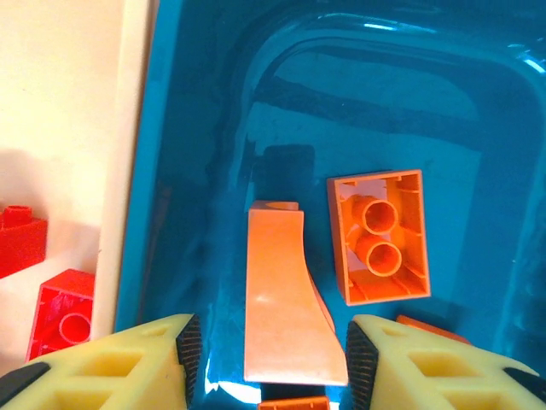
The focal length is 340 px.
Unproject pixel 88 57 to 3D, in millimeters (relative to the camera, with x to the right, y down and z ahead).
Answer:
(-75, -61, 138)

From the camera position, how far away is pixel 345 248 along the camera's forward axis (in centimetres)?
13.5

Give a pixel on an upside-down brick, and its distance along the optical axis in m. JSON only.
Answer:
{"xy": [381, 238], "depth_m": 0.134}

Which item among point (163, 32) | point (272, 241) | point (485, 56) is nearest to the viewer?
point (163, 32)

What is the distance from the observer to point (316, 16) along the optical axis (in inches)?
5.17

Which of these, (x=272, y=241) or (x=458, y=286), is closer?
(x=272, y=241)

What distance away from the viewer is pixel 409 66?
13.7 cm

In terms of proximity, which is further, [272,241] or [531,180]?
[531,180]

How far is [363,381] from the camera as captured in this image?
80 millimetres

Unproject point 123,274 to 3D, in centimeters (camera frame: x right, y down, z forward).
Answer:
(-3.6, 1.7, 8.2)

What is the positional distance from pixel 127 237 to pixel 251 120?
0.255 ft

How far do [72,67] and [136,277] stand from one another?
4.18 inches

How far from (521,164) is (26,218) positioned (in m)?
0.211

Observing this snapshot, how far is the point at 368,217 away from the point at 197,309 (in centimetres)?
7.9

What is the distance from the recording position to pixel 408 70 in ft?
0.450

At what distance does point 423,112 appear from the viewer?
140 millimetres

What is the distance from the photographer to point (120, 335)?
7.5cm

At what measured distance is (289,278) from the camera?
0.115 metres
